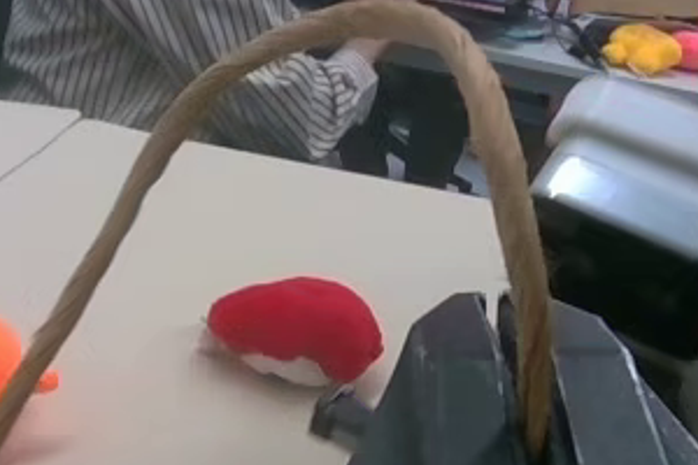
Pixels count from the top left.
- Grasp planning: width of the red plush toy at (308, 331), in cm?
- 5.1 centimetres.
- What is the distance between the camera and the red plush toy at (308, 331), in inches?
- 16.4 inches.
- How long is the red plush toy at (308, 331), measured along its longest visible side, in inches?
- 2.9 inches.
